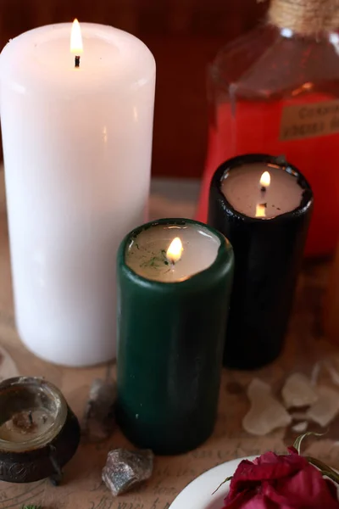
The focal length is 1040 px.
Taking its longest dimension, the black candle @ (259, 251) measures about ten centimetres.
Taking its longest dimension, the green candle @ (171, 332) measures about ten centimetres.
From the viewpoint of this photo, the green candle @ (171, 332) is forty-five centimetres away.
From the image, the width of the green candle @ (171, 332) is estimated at five centimetres.
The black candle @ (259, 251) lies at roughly forty-nine centimetres from the camera.
